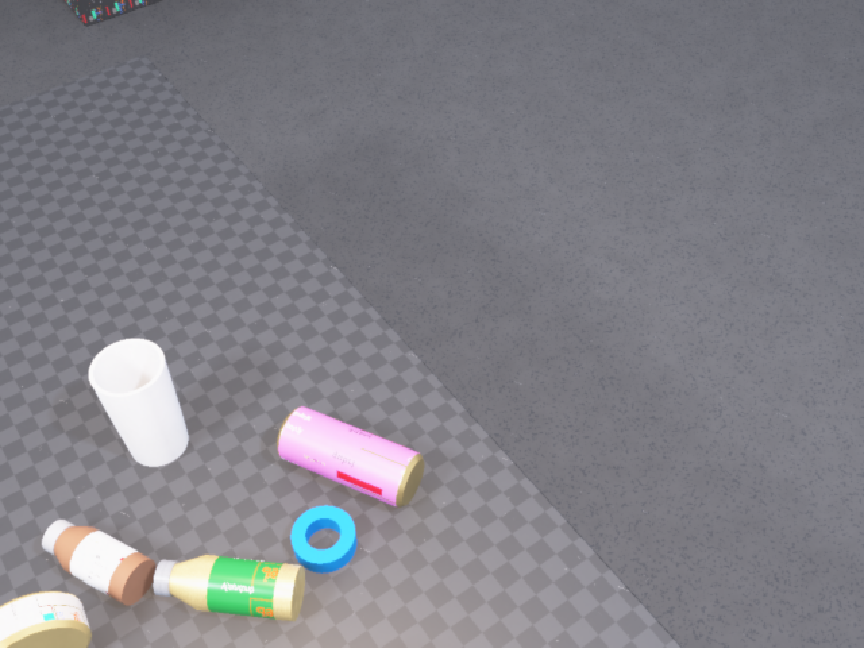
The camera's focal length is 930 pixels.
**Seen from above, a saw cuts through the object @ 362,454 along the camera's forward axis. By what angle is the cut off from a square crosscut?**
26 degrees

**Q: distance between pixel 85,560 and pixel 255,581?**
0.152 m

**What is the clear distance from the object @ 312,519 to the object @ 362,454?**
0.024 m

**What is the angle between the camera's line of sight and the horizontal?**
49 degrees

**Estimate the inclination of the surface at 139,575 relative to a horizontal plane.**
89 degrees

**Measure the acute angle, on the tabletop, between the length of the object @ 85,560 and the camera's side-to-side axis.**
29 degrees

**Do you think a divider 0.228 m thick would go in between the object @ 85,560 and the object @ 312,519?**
No

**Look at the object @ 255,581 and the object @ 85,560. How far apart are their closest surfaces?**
0.010 m

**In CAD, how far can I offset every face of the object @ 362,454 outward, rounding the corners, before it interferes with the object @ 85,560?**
0.146 m

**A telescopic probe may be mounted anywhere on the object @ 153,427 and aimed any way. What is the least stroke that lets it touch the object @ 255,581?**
0.117 m

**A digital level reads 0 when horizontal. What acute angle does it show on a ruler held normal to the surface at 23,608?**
79 degrees

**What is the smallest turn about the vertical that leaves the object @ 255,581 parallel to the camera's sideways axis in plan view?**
8 degrees

